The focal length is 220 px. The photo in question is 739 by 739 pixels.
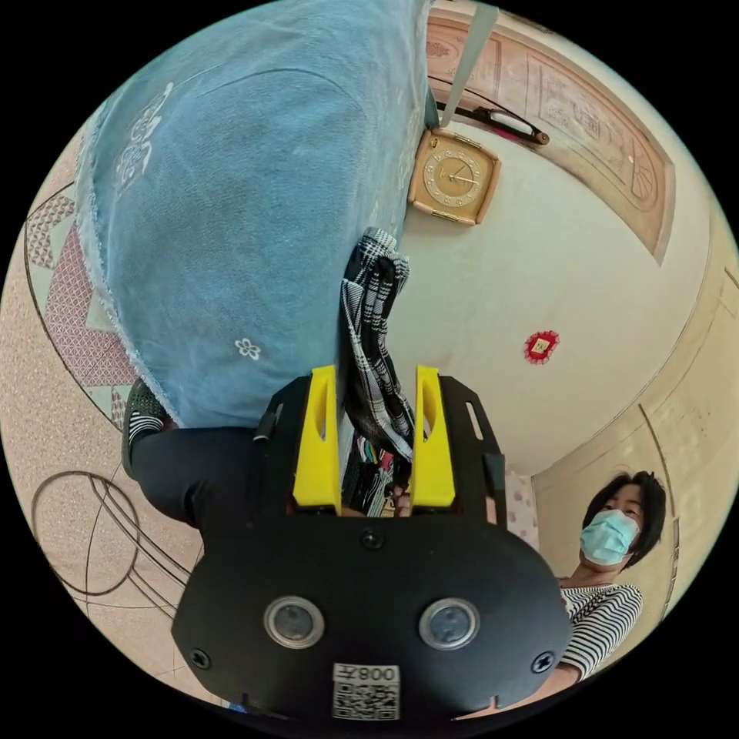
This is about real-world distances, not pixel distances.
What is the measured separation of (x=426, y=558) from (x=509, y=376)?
1861mm

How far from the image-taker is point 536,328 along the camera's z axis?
122.8 centimetres

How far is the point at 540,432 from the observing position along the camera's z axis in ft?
6.37

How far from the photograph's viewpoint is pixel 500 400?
5.760 feet

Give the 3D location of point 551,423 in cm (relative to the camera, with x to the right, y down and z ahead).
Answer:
(189.0, 49.9, 181.5)

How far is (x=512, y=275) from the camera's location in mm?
1050

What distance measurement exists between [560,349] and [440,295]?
3.451ft

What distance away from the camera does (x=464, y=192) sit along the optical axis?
0.74 meters

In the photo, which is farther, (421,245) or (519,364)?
(519,364)

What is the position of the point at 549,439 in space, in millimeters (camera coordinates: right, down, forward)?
(2071, 745, 1999)

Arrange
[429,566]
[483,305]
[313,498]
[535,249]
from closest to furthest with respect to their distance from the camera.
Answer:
1. [429,566]
2. [313,498]
3. [535,249]
4. [483,305]

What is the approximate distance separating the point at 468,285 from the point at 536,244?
1.635ft

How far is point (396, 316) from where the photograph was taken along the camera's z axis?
141.5 centimetres

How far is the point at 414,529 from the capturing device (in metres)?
0.05

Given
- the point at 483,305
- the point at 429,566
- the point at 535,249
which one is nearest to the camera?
the point at 429,566

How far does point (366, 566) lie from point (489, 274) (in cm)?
139.9

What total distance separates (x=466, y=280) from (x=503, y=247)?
0.30 meters

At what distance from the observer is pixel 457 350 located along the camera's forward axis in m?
1.51

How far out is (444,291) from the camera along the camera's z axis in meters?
1.22

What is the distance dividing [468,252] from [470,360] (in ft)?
2.63

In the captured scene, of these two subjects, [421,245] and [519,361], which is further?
[519,361]

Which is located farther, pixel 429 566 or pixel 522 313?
pixel 522 313

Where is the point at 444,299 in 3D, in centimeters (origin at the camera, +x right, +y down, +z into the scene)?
(43.9, -48.1, 126.5)
